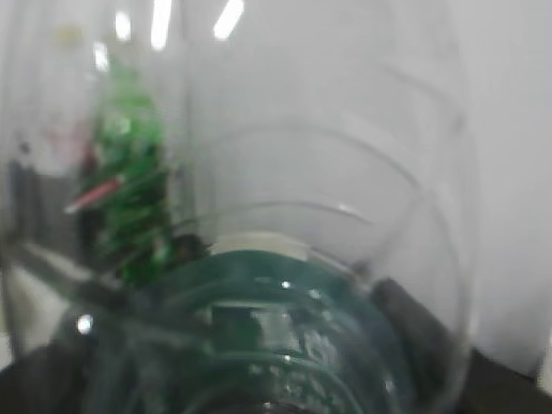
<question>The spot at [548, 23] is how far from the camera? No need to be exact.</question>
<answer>approximately 33cm</answer>
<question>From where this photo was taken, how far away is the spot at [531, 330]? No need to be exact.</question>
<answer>approximately 41cm</answer>
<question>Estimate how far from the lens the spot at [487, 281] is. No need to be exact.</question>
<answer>approximately 42cm</answer>
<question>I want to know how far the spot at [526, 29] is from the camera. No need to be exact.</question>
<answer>approximately 33cm</answer>
